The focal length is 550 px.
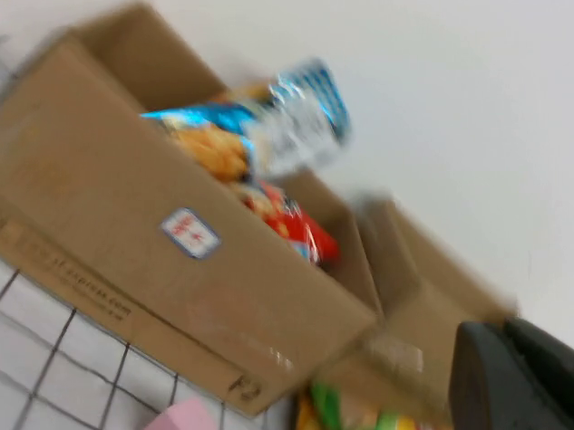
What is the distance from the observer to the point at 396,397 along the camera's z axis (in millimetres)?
528

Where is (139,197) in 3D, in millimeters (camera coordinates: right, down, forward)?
(-96, -11, 356)

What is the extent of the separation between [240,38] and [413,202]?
26.3 centimetres

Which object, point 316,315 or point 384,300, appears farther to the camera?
point 384,300

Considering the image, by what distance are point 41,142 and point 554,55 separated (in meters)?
0.481

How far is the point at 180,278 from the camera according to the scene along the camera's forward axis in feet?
1.274

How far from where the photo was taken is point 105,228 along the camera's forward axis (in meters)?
0.368

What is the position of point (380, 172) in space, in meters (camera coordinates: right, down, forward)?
(0.104, -0.047, 0.608)

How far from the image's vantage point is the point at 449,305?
1.557 ft

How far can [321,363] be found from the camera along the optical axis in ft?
1.421

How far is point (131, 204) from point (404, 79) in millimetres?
326

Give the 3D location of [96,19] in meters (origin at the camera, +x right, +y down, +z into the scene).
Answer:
(-0.132, -0.136, 0.382)

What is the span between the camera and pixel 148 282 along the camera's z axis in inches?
15.39

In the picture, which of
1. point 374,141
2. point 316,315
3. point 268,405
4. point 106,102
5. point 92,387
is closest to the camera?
point 106,102

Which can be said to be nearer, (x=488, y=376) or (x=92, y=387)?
(x=488, y=376)

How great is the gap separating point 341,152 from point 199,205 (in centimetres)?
27.1

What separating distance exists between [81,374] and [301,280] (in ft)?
0.533

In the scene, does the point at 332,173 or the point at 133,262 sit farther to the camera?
the point at 332,173

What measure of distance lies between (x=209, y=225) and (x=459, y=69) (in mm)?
332

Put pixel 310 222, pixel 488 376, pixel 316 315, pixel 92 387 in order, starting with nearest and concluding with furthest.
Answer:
pixel 488 376
pixel 92 387
pixel 316 315
pixel 310 222

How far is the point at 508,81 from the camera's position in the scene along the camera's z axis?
56.2cm

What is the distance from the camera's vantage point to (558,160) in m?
0.605

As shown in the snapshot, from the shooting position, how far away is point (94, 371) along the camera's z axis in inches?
14.97
